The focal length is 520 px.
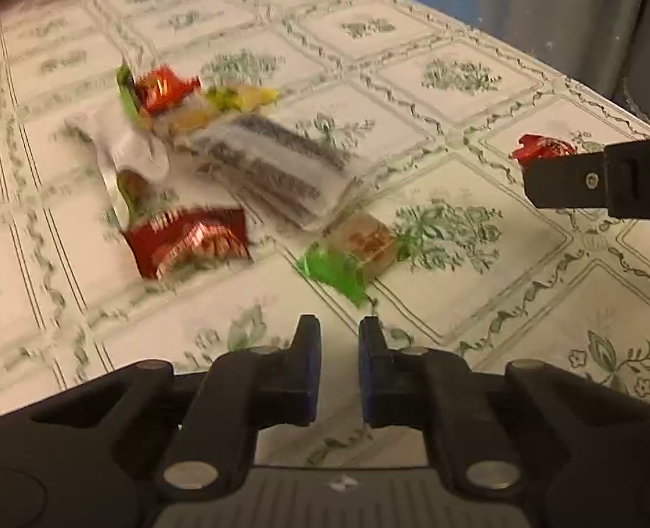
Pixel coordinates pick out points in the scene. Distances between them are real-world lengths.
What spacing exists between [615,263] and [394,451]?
12.7cm

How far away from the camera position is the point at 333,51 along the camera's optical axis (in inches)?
12.50

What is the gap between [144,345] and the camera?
0.18 meters

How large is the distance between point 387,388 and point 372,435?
68 mm

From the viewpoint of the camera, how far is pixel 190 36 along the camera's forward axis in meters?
0.33

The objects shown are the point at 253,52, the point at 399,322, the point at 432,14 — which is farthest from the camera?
the point at 432,14

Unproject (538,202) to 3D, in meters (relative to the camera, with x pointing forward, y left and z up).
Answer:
(0.180, -0.079, 0.021)

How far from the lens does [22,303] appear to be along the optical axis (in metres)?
0.19

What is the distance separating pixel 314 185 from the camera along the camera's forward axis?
205 millimetres

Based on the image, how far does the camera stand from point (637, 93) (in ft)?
3.30

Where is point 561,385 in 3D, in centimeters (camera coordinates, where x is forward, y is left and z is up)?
(8.6, -4.3, -2.3)

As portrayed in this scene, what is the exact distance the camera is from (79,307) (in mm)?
188

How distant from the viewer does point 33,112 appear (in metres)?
0.27

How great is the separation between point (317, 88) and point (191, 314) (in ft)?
0.54

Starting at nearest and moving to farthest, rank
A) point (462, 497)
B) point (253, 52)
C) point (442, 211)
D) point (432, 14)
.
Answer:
point (462, 497), point (442, 211), point (253, 52), point (432, 14)

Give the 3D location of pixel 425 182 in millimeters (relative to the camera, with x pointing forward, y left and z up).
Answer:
(234, -46, 37)

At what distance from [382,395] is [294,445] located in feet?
0.23

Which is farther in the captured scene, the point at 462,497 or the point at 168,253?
the point at 168,253

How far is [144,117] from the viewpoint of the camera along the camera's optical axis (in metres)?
0.23

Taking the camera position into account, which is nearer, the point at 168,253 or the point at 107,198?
the point at 168,253

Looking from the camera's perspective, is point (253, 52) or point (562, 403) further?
point (253, 52)

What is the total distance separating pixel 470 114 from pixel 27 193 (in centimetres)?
24.1

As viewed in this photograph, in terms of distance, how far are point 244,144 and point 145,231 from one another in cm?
5.8
